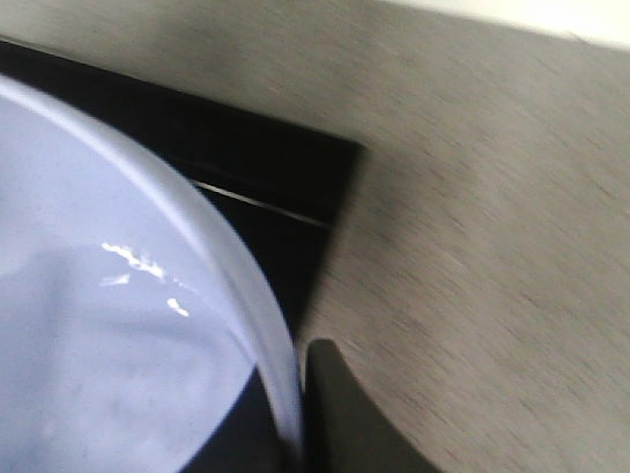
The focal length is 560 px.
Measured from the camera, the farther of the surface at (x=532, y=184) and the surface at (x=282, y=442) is the surface at (x=532, y=184).
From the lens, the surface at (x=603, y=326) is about 0.320 m away.
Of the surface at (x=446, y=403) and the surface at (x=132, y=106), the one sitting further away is the surface at (x=132, y=106).
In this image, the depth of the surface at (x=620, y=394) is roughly 0.308 m.
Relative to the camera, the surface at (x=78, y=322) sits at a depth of 0.146 m.
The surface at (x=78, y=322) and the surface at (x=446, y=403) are 0.230 m apart.
